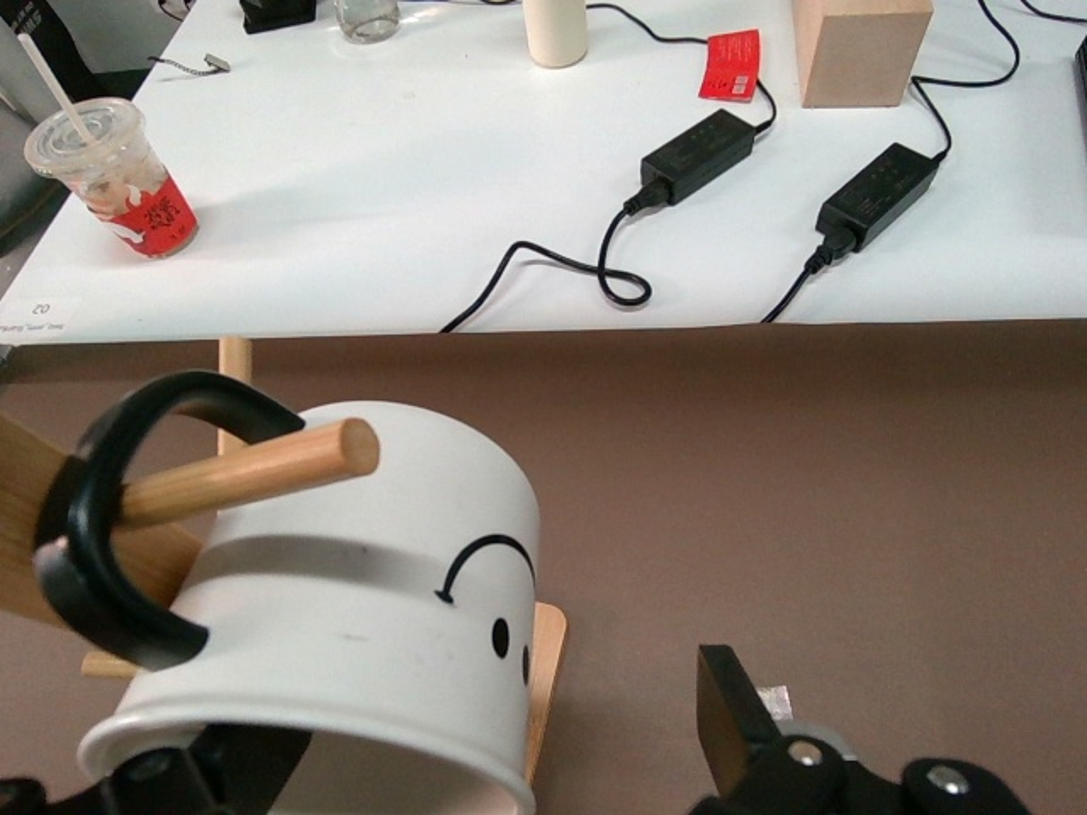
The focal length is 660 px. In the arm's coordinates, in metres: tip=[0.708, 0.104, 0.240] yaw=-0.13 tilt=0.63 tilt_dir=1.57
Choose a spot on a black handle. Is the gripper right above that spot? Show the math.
Black handle: at (101, 528)
Where the gripper would land: (507, 663)
Offset right in the image ≈ -0.061 m
Offset up in the image ≈ 0.012 m
Image right, in the arm's axes = (cos(yaw), sin(yaw)) = (cos(-0.13), sin(-0.13)) = (0.992, -0.130)
Image up, in the arm's axes = (-sin(yaw), cos(yaw)) = (0.130, 0.992)
Move = offset right × image right + offset up × image up = -0.061 × (0.992, -0.130) + 0.012 × (0.130, 0.992) = (-0.059, 0.020) m
New position = tip + move = (0.708, 0.104) + (-0.059, 0.020) = (0.649, 0.124) m
Length of the move = √((-0.059)² + 0.020²) = 0.062 m
Lined up (within 0.02 m)? 0.062 ≥ 0.02, so no
